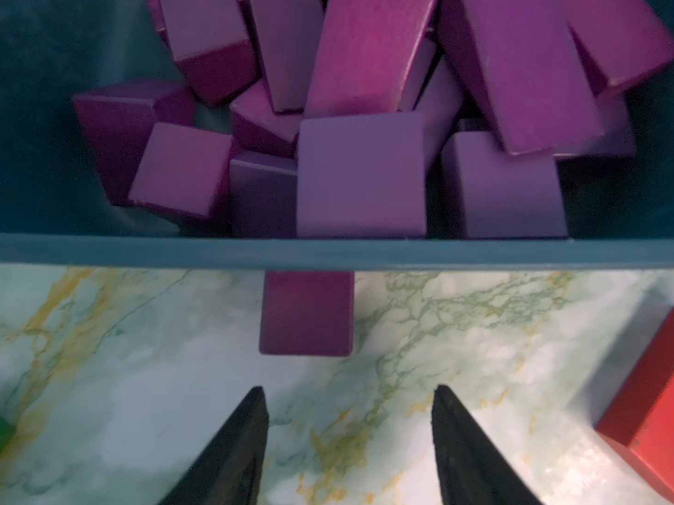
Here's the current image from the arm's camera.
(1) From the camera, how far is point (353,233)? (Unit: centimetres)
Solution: 7.0
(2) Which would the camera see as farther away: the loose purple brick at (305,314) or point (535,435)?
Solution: point (535,435)
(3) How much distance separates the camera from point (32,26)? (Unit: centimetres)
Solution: 10.5
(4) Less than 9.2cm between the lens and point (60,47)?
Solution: No
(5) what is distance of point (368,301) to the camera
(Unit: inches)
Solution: 5.0
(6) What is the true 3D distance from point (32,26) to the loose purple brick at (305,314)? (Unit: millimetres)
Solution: 134
